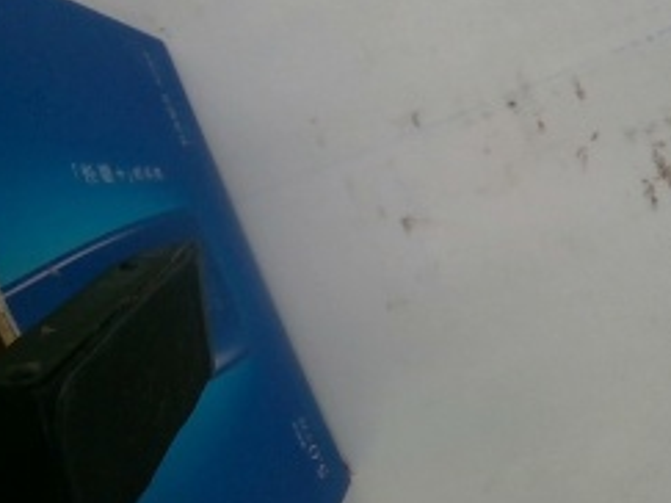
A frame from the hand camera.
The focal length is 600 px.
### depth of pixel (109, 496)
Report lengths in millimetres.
It's roughly 75 mm from the lens.

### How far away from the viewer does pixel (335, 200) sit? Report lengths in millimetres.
I'd say 301 mm.

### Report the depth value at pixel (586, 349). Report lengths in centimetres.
It's 28.4 cm away.

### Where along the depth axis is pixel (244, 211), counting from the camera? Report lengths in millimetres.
Maybe 312 mm.

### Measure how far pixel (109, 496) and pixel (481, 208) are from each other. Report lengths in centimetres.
Approximately 23.7 cm.

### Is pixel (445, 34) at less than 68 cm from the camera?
yes

